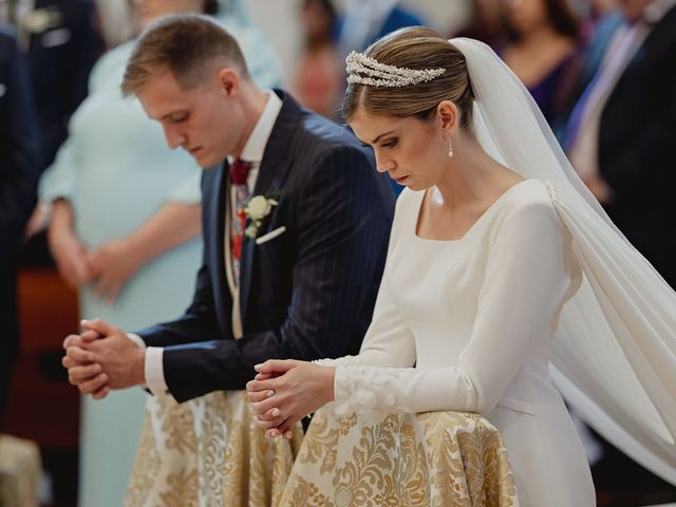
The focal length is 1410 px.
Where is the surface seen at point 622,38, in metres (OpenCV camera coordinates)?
(1.09, -0.83, 5.40)

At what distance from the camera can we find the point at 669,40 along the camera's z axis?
5.08m

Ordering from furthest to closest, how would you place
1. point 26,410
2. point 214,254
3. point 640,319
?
point 26,410, point 214,254, point 640,319

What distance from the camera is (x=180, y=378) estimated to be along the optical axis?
327cm

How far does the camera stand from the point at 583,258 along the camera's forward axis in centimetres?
274

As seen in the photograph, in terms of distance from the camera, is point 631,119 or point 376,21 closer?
point 631,119

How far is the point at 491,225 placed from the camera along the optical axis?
2750 mm

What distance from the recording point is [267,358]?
127 inches

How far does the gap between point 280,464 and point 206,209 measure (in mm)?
827

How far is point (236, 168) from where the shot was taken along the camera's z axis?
3.50 metres

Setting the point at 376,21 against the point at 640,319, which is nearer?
the point at 640,319

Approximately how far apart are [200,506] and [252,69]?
1697 millimetres

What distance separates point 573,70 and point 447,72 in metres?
3.09

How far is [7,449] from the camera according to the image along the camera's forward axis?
17.0 ft

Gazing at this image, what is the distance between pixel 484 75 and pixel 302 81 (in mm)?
5179

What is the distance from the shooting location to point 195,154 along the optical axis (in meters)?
3.48

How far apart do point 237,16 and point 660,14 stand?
1575 mm

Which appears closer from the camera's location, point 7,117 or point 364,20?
point 7,117

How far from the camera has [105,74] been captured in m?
4.86

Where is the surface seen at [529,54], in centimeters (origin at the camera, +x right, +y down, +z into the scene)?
(81, -84, 595)

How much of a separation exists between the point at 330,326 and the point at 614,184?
2.27 metres

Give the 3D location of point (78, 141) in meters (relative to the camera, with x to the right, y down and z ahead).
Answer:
(-0.88, -0.38, 4.77)

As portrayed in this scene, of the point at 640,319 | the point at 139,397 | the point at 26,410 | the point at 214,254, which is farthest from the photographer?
the point at 26,410
